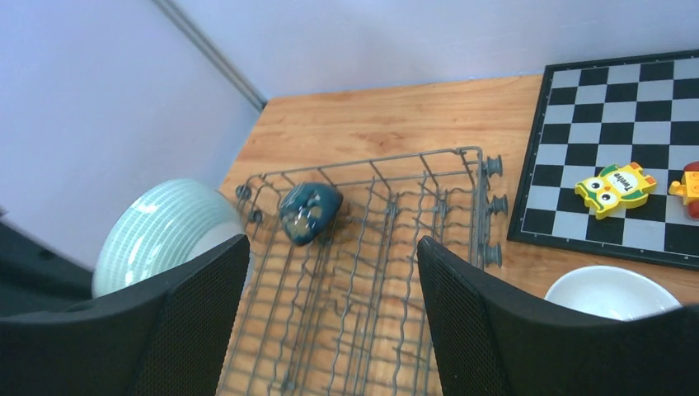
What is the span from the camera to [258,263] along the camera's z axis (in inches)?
27.12

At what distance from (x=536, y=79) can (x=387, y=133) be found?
27.5 cm

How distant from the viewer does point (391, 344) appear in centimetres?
48.9

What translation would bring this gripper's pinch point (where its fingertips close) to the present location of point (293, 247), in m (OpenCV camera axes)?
(-0.093, 0.077, 0.521)

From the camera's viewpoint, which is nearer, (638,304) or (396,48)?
(638,304)

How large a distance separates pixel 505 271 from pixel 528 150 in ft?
0.602

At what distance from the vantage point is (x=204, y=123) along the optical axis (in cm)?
91.1

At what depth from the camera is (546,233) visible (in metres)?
0.446

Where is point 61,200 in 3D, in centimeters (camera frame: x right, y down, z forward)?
(-55.8, 1.0, 68.7)

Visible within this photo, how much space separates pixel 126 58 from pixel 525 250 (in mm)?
847

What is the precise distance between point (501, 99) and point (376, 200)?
0.279m

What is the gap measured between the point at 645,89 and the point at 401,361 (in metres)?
0.496

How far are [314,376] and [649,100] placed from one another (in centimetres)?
60.1

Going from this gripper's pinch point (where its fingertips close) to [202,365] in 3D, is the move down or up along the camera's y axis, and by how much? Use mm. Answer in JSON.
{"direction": "down", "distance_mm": 29}

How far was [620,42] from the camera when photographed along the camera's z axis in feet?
1.665

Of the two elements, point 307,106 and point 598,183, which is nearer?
point 598,183

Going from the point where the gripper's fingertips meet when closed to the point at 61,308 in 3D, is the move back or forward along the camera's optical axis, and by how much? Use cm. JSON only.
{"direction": "forward", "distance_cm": 5.1}

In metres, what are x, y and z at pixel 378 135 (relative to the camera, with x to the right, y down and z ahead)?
(0.065, -0.121, 0.714)

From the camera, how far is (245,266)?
0.472 ft

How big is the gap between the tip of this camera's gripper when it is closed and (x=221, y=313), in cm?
5.1

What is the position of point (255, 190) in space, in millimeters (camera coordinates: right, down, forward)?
(-207, -11, 812)

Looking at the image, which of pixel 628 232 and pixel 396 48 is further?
pixel 396 48

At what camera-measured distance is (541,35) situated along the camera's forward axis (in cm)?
54.4

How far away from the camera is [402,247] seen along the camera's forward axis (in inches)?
21.96

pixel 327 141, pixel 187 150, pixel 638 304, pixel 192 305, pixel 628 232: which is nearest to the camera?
pixel 192 305

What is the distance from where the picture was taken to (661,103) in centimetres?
45.9

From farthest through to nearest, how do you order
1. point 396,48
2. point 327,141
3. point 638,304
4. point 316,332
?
point 327,141, point 396,48, point 316,332, point 638,304
